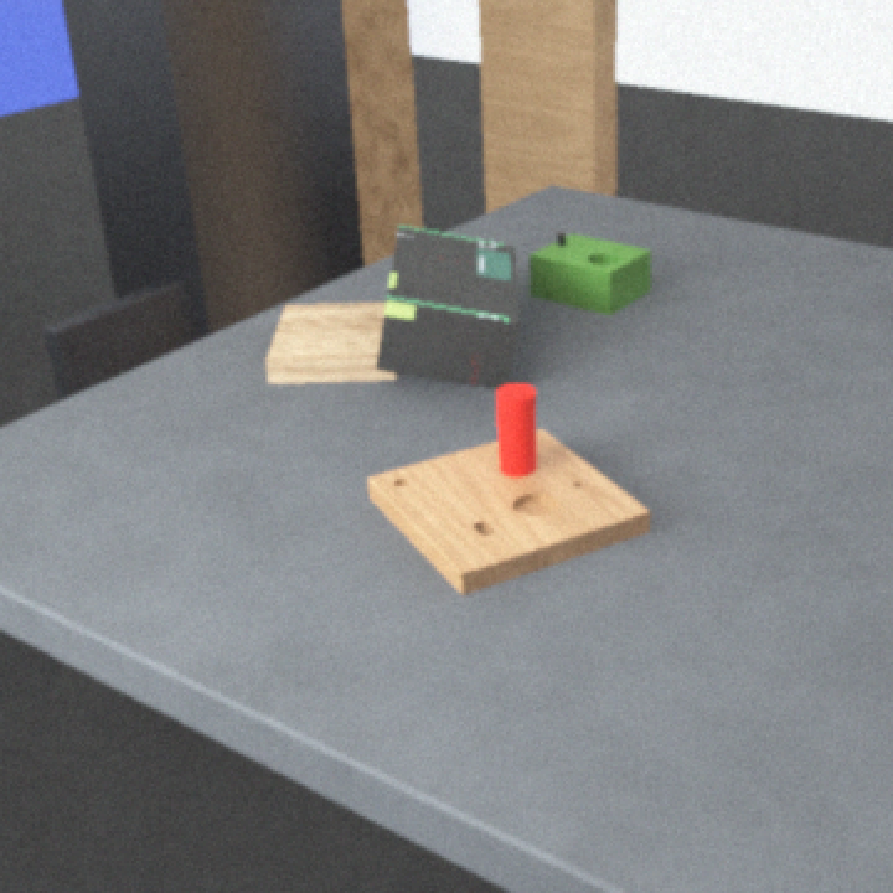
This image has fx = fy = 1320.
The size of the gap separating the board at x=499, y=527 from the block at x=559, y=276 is 21.4 cm.
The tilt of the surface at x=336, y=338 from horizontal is 0°.
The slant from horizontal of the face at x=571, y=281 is 90°.
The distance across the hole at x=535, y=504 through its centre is 2.5 cm.
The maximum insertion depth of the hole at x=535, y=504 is 0.5 cm.
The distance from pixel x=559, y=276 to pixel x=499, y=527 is 34.9 cm.
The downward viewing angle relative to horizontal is 28°.
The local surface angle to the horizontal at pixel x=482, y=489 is 0°.
